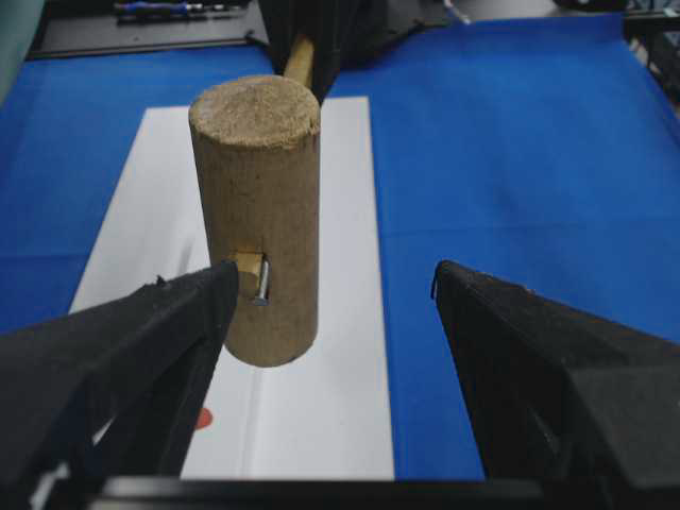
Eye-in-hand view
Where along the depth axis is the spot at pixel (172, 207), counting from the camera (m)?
0.556 m
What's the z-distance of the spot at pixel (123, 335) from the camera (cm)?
10.7 cm
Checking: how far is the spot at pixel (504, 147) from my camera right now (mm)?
599 mm
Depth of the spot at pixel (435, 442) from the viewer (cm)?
39.1 cm
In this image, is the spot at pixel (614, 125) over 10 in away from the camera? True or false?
true
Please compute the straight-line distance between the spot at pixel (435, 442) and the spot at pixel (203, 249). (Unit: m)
0.215 m
